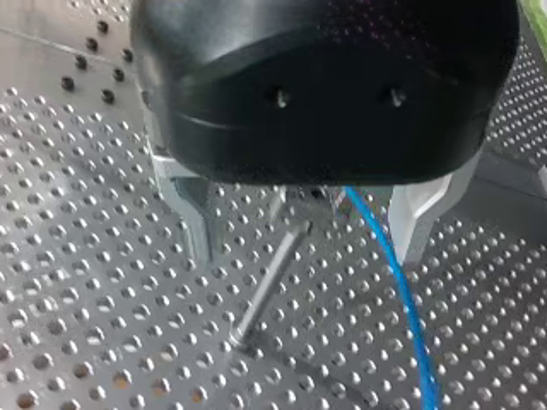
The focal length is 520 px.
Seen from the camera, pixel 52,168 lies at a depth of 34.1 cm.
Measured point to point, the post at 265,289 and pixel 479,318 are 18.7 cm apart.
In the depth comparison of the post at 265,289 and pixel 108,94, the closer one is the post at 265,289.
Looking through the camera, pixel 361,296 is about 35.0 cm away.
